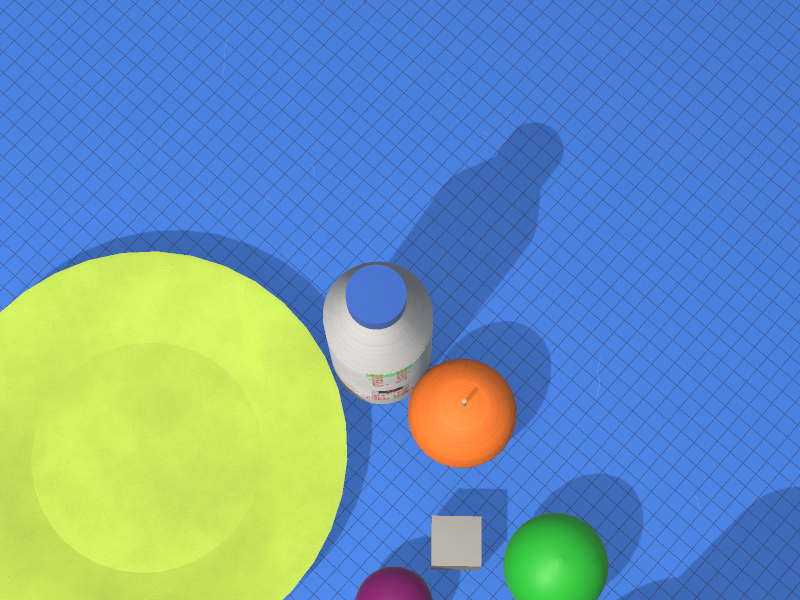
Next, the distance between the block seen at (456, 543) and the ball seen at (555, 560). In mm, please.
The distance of the block seen at (456, 543) from the ball seen at (555, 560) is about 60 mm.
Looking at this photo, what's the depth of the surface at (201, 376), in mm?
The estimated depth of the surface at (201, 376) from the camera is 976 mm.
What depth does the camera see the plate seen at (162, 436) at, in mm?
The camera is separated from the plate seen at (162, 436) by 969 mm.
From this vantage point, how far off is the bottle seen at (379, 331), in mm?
The bottle seen at (379, 331) has a depth from the camera of 852 mm.
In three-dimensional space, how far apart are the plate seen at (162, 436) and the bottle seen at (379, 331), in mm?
From the plate seen at (162, 436) to the bottle seen at (379, 331) it is 181 mm.
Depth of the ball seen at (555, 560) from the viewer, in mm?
The distance from the camera to the ball seen at (555, 560) comes out to 898 mm.
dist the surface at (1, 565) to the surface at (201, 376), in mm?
Straight-line distance, the surface at (1, 565) to the surface at (201, 376): 152 mm.
